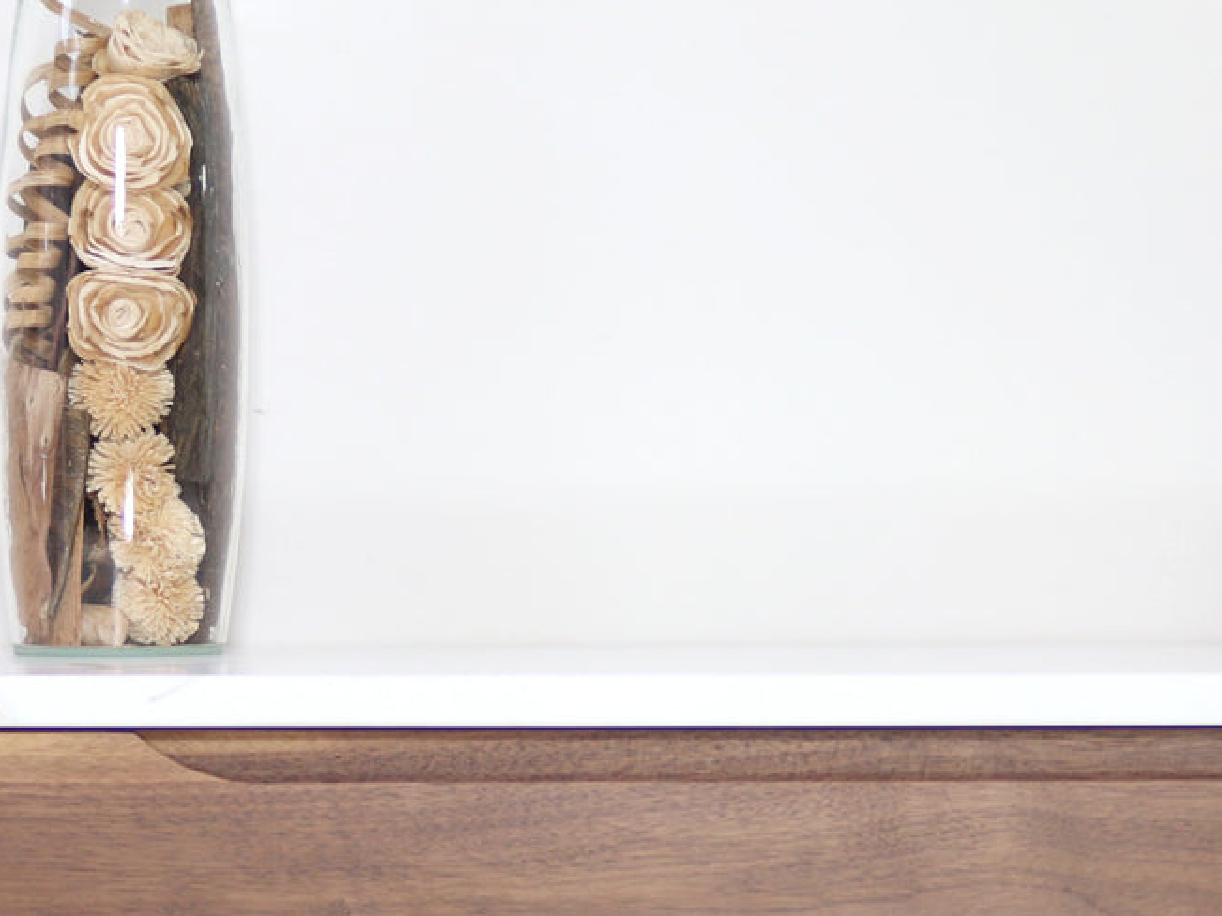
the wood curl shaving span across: 0.03 meters
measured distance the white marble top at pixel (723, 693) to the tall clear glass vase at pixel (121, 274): 0.34 meters
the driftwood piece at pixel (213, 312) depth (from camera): 1.38 meters
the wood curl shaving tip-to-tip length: 0.15 meters
